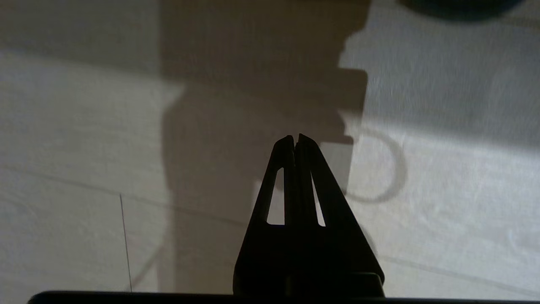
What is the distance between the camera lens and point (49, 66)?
226mm

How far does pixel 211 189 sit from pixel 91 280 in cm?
22.9

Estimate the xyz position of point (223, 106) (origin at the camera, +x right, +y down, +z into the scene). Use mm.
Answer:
(-37, -37, 213)

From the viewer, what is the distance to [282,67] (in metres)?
0.193

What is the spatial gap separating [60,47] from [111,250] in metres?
0.212

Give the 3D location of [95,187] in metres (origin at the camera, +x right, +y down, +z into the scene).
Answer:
(-0.175, 0.033, 0.271)

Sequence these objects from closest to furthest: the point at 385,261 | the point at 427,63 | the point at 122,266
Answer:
the point at 427,63 → the point at 385,261 → the point at 122,266

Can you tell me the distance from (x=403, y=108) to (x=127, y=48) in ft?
0.679

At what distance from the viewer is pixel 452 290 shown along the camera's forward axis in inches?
9.61

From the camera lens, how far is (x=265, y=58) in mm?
192

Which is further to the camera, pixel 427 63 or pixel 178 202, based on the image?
pixel 178 202

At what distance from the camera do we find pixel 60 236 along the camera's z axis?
313 mm

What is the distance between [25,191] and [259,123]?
0.275m

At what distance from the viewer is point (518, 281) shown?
22.9cm

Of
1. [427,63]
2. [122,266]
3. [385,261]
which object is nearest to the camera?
[427,63]

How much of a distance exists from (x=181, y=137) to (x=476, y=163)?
226 millimetres

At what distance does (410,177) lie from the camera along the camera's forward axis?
20.9 centimetres

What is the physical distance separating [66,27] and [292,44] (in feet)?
0.573

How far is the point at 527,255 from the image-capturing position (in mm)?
218

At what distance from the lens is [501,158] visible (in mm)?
191

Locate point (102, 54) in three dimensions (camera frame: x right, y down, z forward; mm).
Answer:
(-132, -78, 213)

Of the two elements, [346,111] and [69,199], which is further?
[69,199]
